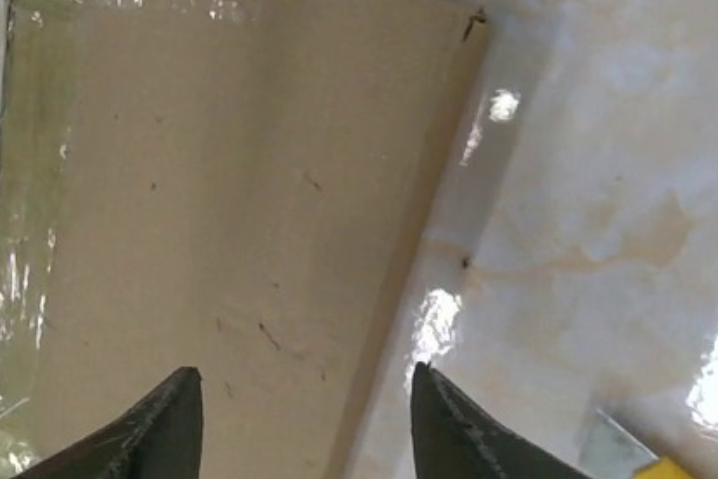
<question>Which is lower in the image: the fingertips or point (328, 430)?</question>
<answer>point (328, 430)</answer>
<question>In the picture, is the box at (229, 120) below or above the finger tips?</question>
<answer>above</answer>
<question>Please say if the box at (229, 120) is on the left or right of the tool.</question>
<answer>left</answer>
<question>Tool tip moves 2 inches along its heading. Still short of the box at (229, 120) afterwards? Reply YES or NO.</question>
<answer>YES</answer>
